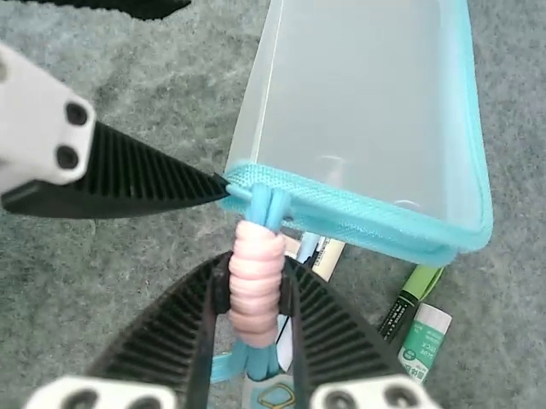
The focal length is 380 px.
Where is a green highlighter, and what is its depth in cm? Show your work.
Position in the image: (423, 279)
Edges: (399, 294), (417, 305)
Span in pixels = sqrt((417 - 399)^2 + (305 - 294)^2) = 21 px
Physical span: about 1.3 cm
Distance from the camera = focal length * physical span / span in pixels = 380 * 1.3 / 21 = 23.5 cm
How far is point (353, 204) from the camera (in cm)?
16.9
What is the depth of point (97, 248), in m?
0.226
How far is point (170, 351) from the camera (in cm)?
8.7
